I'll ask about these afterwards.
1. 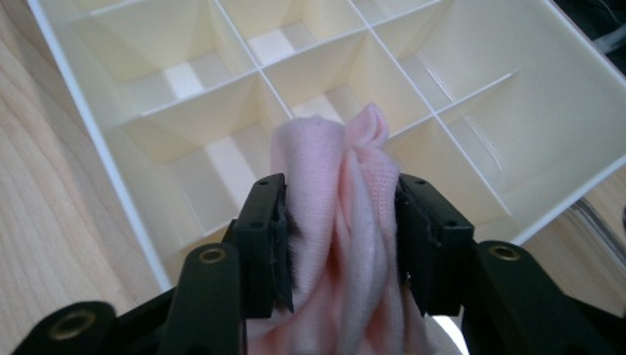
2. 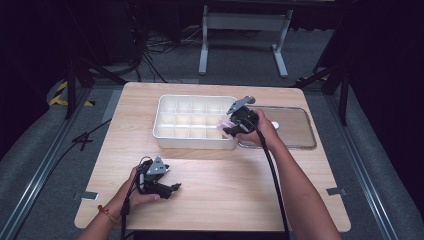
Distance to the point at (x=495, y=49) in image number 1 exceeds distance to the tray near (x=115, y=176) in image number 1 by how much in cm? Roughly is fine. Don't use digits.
Nine centimetres.

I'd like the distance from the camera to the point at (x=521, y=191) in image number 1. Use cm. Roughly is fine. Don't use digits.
Nineteen centimetres.

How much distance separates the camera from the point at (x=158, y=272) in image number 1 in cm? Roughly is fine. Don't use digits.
Nine centimetres.

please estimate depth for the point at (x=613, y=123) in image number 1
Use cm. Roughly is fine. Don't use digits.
Fourteen centimetres.

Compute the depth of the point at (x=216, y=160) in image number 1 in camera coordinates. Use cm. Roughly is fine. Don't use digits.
Eighteen centimetres.

